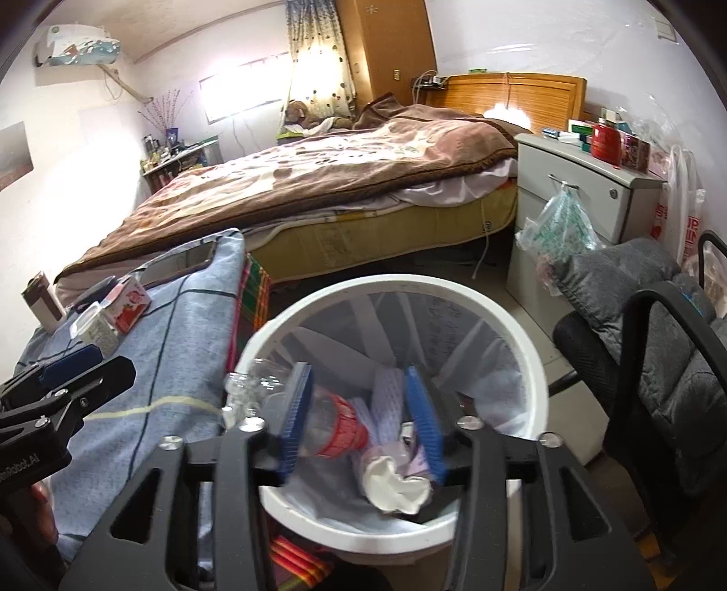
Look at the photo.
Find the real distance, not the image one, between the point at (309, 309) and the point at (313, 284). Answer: around 77 cm
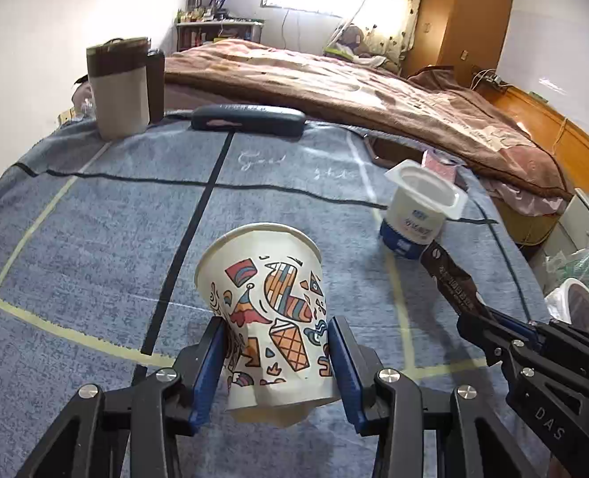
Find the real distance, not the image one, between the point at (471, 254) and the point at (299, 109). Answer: around 52 cm
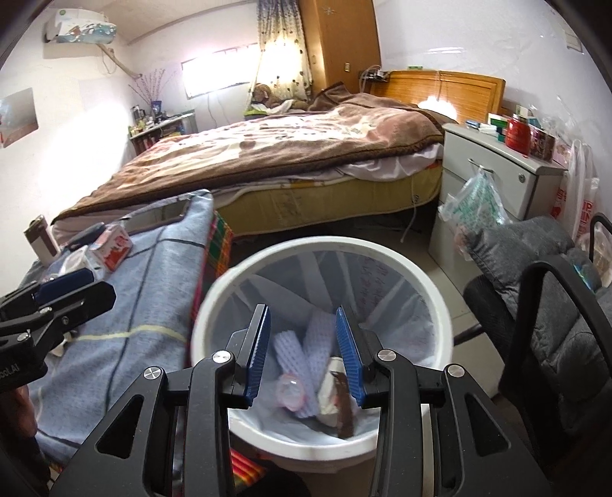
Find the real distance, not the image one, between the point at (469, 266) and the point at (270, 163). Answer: around 79 cm
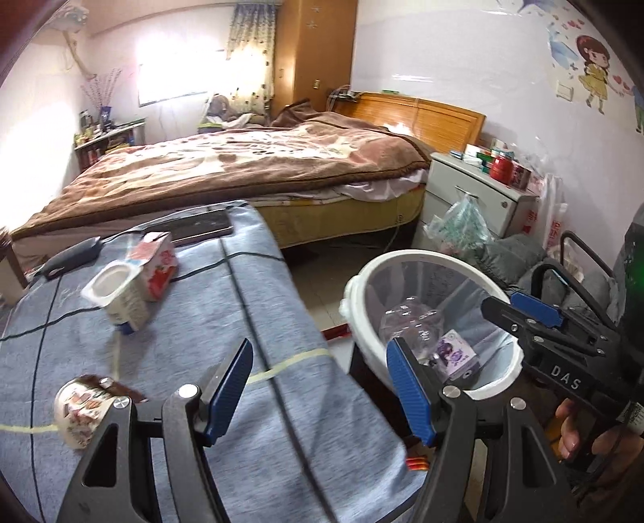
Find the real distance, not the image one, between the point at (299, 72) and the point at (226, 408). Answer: around 230 cm
